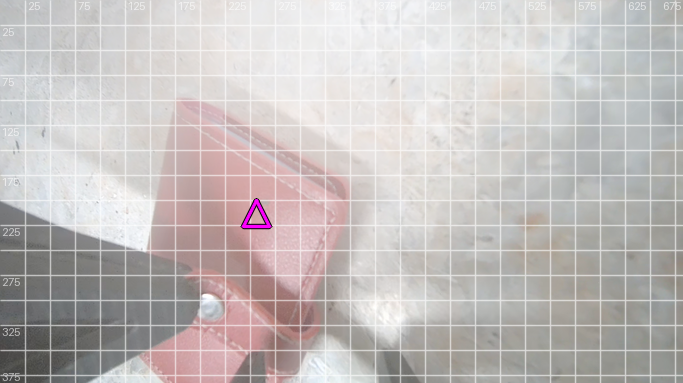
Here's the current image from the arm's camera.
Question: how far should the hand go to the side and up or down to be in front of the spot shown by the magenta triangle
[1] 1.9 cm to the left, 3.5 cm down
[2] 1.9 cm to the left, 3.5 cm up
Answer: 2

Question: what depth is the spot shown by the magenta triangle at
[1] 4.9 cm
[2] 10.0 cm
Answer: 2

